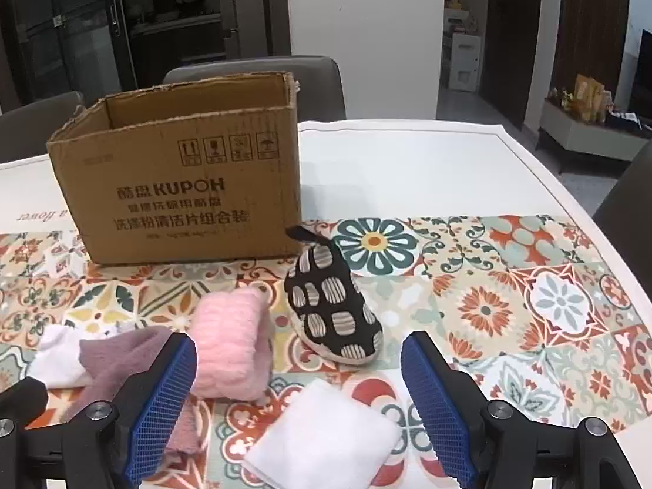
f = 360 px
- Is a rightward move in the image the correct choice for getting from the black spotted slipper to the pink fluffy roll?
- no
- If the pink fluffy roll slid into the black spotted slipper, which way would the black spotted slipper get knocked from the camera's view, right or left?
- right
